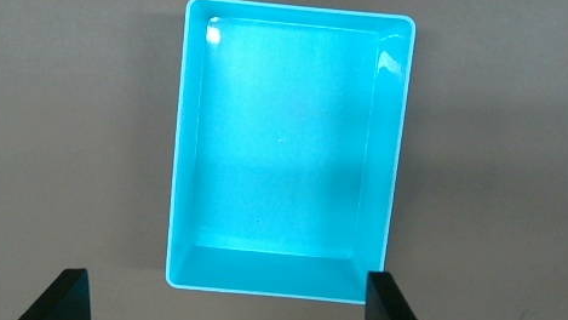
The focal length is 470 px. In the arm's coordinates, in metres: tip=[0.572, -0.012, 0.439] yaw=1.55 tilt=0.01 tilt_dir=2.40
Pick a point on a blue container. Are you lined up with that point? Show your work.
Blue container: at (292, 103)
Where the gripper would land: (247, 141)
Error right in the picture ≈ 0.059 m
Error up in the picture ≈ 0.048 m
Picture right, in the arm's axes = (cos(yaw), sin(yaw)) = (cos(1.55), sin(1.55)) = (0.021, 1.000)
Picture up, in the arm's axes = (-sin(yaw), cos(yaw)) = (-1.000, 0.021)
Move = error right × picture right + error up × picture up = 0.059 × (0.021, 1.000) + 0.048 × (-1.000, 0.021) = (-0.047, 0.060) m
Goal = tip + move = (0.572, -0.012) + (-0.047, 0.060) = (0.525, 0.048) m
Length of the move = √((-0.047)² + 0.060²) = 0.076 m
Lined up (within 0.02 m)? 0.076 ≥ 0.02, so no
